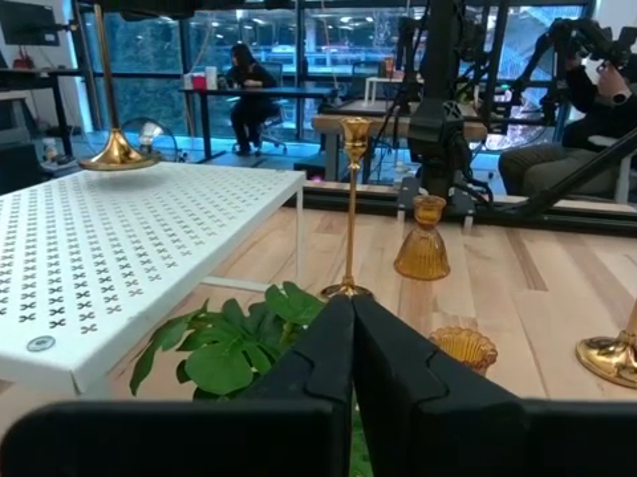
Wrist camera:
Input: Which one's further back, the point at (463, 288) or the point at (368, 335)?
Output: the point at (463, 288)
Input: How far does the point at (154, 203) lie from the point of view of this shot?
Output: ~0.339 metres
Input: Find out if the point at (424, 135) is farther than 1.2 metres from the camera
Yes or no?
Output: no
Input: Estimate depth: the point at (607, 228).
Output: ~0.681 metres
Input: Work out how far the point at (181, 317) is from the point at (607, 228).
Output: ~0.710 metres
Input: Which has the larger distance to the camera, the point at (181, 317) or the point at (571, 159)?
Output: the point at (571, 159)
